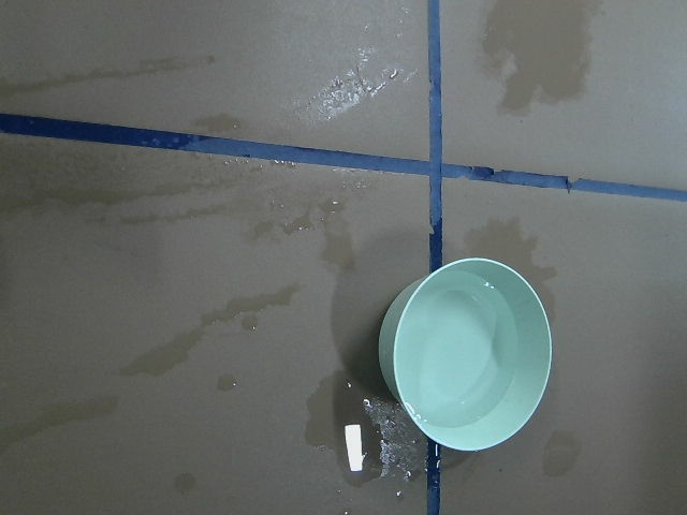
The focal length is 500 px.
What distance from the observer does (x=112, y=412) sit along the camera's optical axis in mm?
273

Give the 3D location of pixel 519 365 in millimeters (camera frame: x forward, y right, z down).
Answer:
(349, 122, 73)

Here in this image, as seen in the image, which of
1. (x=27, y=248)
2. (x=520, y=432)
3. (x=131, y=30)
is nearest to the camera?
(x=27, y=248)

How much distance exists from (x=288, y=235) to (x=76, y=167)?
12.3 centimetres

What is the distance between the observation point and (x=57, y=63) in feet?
0.88

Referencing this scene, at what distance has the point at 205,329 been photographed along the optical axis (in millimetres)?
293

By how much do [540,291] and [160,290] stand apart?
0.911 ft

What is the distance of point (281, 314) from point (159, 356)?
7.4 centimetres

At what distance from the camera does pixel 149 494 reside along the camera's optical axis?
0.914 ft

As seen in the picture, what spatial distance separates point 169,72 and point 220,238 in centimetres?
10.1

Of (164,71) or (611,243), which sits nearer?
(164,71)

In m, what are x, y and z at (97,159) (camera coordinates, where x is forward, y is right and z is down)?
(0.274, -0.136, -0.056)

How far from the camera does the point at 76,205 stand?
27.0 cm

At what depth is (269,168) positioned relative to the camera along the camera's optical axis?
311mm

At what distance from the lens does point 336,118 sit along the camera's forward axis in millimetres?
329

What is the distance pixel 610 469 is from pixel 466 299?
0.21 meters

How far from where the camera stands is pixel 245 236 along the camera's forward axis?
0.996 feet

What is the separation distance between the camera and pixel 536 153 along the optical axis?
15.41 inches

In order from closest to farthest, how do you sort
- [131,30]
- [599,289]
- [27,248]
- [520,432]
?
[27,248] → [131,30] → [520,432] → [599,289]

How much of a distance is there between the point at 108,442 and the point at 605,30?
48.5 cm

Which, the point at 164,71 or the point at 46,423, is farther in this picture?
the point at 164,71

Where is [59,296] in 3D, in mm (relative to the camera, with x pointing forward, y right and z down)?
(265, -151, 19)

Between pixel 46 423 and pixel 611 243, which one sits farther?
pixel 611 243
